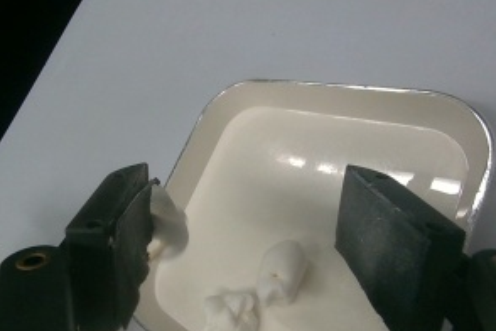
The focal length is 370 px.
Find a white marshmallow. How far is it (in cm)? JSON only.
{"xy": [284, 262], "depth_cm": 15.7}
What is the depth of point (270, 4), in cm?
26.7
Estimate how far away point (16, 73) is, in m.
0.708
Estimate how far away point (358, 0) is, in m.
0.220
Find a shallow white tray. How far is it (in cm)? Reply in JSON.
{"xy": [282, 130], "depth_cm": 21.2}
